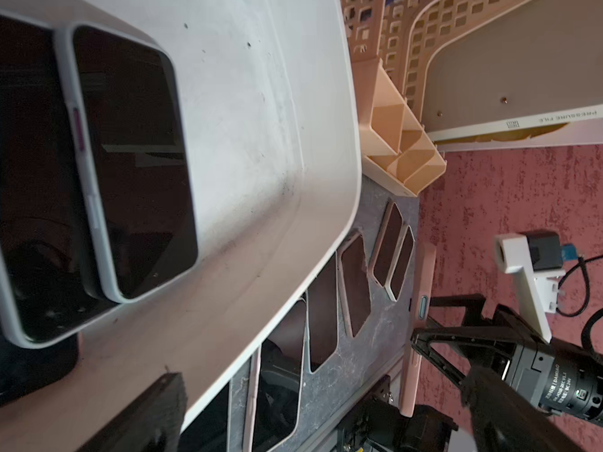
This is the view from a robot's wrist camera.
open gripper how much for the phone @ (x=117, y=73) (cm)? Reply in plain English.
Measured across, the phone @ (x=117, y=73) comes to 6.6 cm.
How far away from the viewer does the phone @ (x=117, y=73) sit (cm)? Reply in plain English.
Looking through the camera, the phone @ (x=117, y=73) is about 17.4 cm away.
